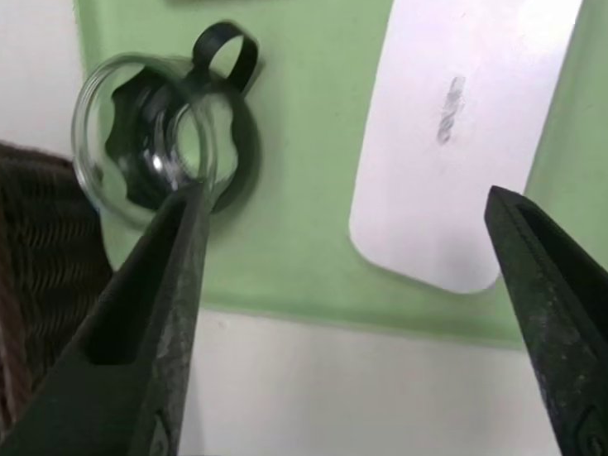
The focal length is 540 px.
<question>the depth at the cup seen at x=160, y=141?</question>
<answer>Seen from the camera, the cup seen at x=160, y=141 lies at a depth of 255 millimetres.</answer>
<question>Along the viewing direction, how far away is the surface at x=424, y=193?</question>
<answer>In camera coordinates, the surface at x=424, y=193 has a depth of 192 millimetres.</answer>
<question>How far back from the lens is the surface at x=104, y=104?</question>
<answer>The depth of the surface at x=104, y=104 is 245 millimetres.</answer>
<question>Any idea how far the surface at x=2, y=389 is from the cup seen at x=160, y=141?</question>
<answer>A straight line from the surface at x=2, y=389 to the cup seen at x=160, y=141 would be 128 millimetres long.</answer>
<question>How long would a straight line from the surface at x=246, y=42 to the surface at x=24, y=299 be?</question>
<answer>Straight-line distance, the surface at x=246, y=42 to the surface at x=24, y=299: 148 millimetres.</answer>
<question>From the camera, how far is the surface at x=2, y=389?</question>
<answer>Relative to the camera, the surface at x=2, y=389 sits at a depth of 226 millimetres.</answer>
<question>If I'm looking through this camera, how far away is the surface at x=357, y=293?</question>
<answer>From the viewpoint of this photo, the surface at x=357, y=293 is 247 millimetres away.</answer>
